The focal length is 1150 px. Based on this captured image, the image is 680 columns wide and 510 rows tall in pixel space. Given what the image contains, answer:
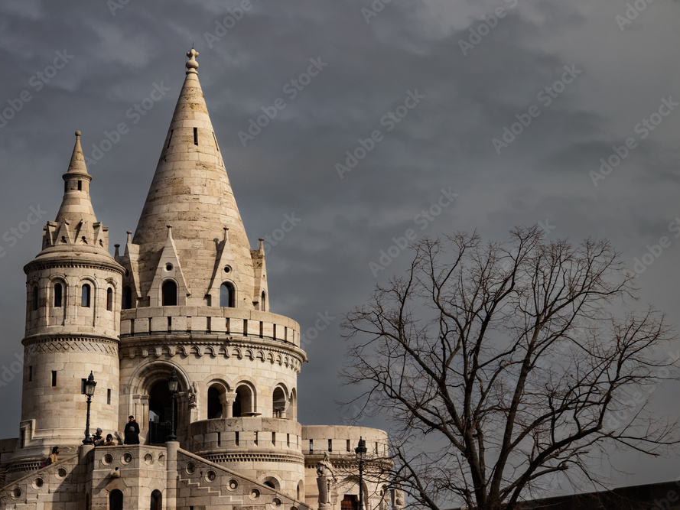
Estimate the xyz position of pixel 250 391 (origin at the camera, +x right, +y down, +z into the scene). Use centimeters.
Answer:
(-346, 529, 4428)

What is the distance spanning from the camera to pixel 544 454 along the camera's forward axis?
20.6m

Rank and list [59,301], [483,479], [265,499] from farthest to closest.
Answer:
1. [59,301]
2. [265,499]
3. [483,479]

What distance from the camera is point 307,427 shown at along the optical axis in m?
44.9

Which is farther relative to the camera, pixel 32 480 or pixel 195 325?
pixel 195 325

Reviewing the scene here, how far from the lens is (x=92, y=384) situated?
34073 millimetres

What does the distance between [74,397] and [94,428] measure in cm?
128

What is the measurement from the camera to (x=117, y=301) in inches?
1681

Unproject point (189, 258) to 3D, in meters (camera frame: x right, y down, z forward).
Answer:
(-6.12, 0.16, 46.49)

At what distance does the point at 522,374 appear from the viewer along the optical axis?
2138 centimetres

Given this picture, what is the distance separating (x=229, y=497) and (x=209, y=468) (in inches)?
42.5

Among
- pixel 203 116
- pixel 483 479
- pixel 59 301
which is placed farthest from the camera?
pixel 203 116

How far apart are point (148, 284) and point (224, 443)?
884 cm

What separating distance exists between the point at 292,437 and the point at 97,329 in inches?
317

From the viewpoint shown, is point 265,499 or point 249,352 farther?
point 249,352

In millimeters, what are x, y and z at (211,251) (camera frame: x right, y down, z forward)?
(-5255, -125, 46848)

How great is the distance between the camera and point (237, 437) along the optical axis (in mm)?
40211

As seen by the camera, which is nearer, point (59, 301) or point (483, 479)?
point (483, 479)

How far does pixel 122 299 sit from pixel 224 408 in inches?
249

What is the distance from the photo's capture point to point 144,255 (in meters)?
47.0

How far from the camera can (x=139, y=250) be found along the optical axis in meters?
47.2

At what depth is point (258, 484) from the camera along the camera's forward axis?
34755mm

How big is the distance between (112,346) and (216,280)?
5720mm
